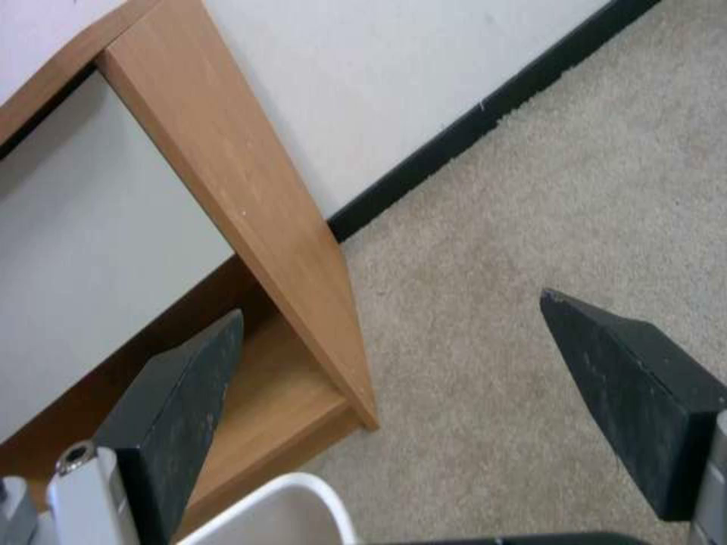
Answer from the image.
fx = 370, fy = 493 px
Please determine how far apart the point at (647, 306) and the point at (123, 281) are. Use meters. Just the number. 0.584
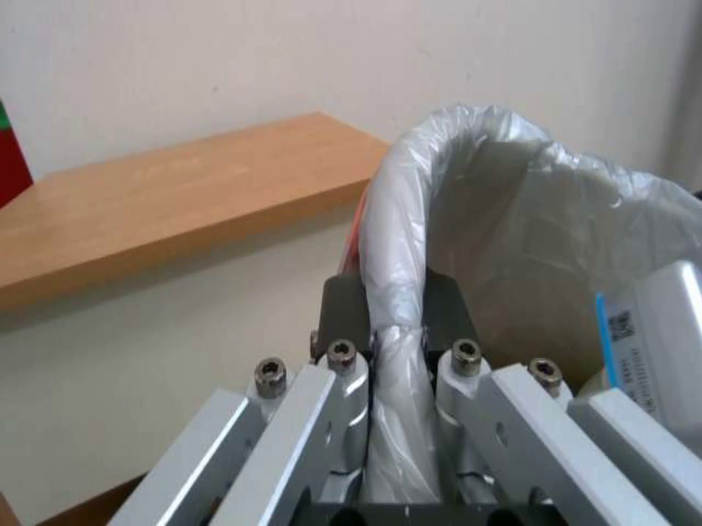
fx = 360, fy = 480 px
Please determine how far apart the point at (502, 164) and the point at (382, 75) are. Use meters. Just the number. 0.577
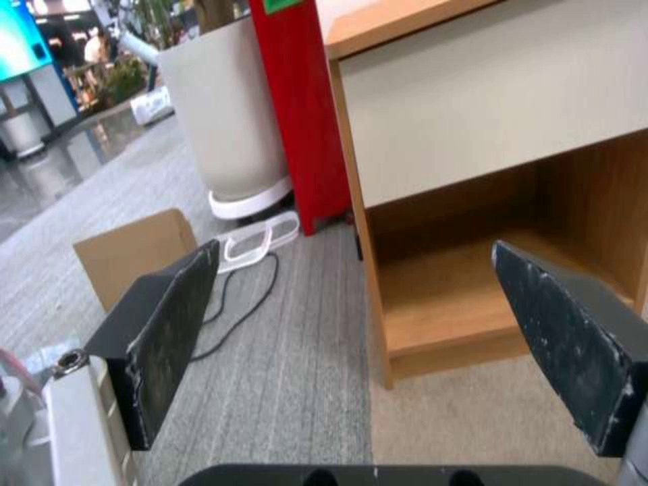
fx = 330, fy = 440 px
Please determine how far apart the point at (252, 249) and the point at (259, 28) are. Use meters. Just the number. 0.483
